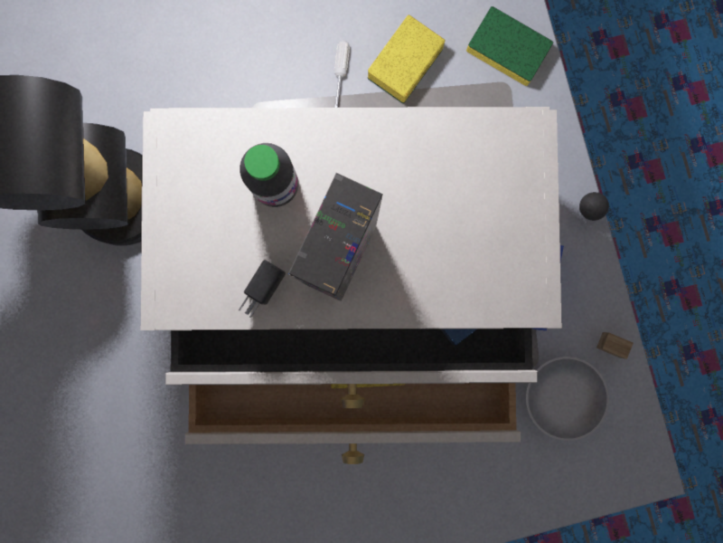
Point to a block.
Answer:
[615, 345]

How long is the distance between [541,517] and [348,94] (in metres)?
0.650

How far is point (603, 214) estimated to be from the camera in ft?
3.298

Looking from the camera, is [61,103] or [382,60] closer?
[61,103]

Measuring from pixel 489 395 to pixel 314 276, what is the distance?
43.6cm

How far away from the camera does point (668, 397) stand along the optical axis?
5.531 feet

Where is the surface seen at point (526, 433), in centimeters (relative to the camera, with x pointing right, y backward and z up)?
(22.9, -101.7, -22.6)

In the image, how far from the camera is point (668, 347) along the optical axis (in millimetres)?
1693

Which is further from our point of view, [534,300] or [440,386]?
[440,386]

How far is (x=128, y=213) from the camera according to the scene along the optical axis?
0.972 metres

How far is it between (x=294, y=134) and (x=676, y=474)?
708 millimetres

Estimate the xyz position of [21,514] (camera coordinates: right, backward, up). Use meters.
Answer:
(-0.468, -1.006, -0.334)

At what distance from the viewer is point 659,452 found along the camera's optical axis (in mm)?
1017

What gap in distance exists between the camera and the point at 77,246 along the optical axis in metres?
1.030

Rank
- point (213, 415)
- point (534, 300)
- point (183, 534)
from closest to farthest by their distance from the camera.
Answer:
point (534, 300) < point (213, 415) < point (183, 534)

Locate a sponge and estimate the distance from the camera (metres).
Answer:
[406,59], 1.011 metres

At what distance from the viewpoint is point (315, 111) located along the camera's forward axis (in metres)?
0.766

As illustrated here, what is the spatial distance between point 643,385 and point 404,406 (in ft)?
1.169

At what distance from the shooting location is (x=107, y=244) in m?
1.030
